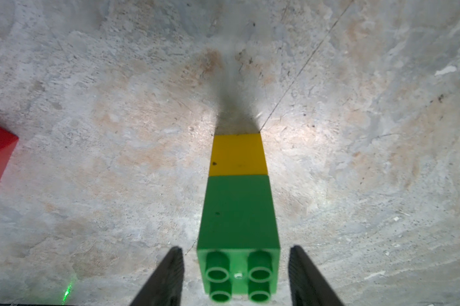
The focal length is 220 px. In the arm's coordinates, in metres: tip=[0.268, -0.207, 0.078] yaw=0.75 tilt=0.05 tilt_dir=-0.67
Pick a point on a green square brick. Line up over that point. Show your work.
Green square brick: at (238, 249)
Where the gripper would land: (235, 253)
Error right in the image ≈ 0.001 m
Error up in the image ≈ 0.014 m
Image right, in the arm's axes = (cos(yaw), sin(yaw)) = (cos(0.75), sin(0.75)) = (0.732, 0.682)
Image up, in the arm's axes = (-sin(yaw), cos(yaw)) = (-0.682, 0.732)
Move = error right · image right + error up · image up = 0.001 · (0.732, 0.682) + 0.014 · (-0.682, 0.732) = (-0.009, 0.011) m
New position = tip + move = (0.268, -0.207) + (-0.009, 0.011) = (0.259, -0.196) m
Length of the move = √((-0.009)² + 0.011²) = 0.014 m
Lined up before moving (within 0.02 m)? 0.014 < 0.02, so yes
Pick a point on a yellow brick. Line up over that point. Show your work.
Yellow brick: at (238, 154)
Where the gripper would land: (235, 253)
Error right in the image ≈ 0.002 m
Error up in the image ≈ 0.016 m
Image right, in the arm's axes = (cos(yaw), sin(yaw)) = (cos(0.75), sin(0.75)) = (0.732, 0.682)
Image up, in the arm's axes = (-sin(yaw), cos(yaw)) = (-0.682, 0.732)
Move = error right · image right + error up · image up = 0.002 · (0.732, 0.682) + 0.016 · (-0.682, 0.732) = (-0.009, 0.013) m
New position = tip + move = (0.268, -0.207) + (-0.009, 0.013) = (0.259, -0.194) m
Length of the move = √((-0.009)² + 0.013²) = 0.016 m
Lined up before moving (within 0.02 m)? 0.016 < 0.02, so yes
